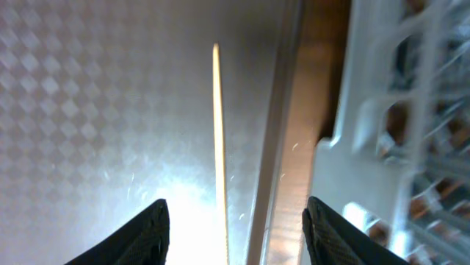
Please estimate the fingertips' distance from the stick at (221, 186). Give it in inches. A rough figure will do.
5 in.
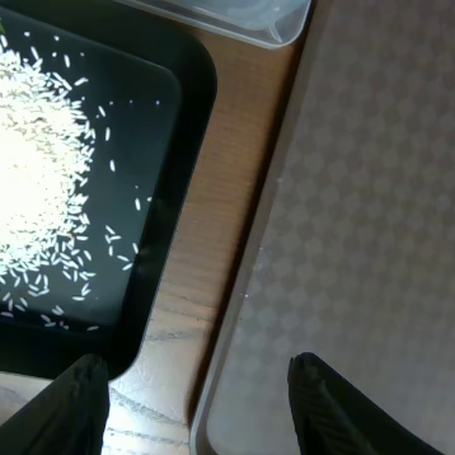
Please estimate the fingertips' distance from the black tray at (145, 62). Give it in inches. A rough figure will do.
7 in.
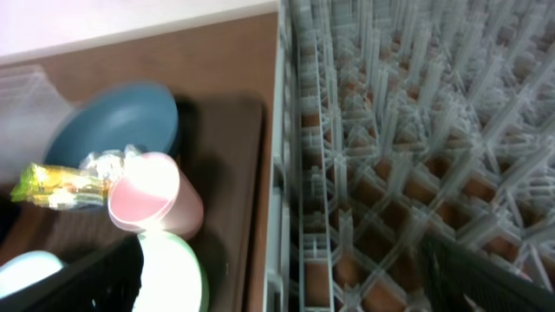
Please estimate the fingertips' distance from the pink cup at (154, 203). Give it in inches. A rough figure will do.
10 in.
